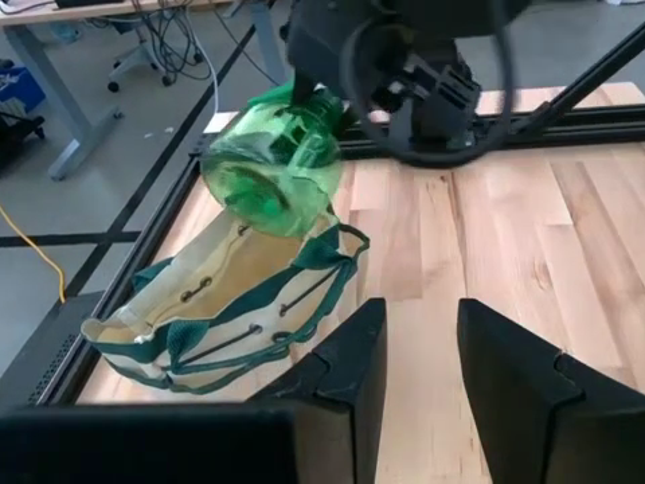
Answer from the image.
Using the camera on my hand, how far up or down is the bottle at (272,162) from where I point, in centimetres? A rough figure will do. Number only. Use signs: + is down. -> -1
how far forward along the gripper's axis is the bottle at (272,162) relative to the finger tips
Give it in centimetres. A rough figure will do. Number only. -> 19
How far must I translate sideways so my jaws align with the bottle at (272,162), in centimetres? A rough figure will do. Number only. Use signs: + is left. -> 8
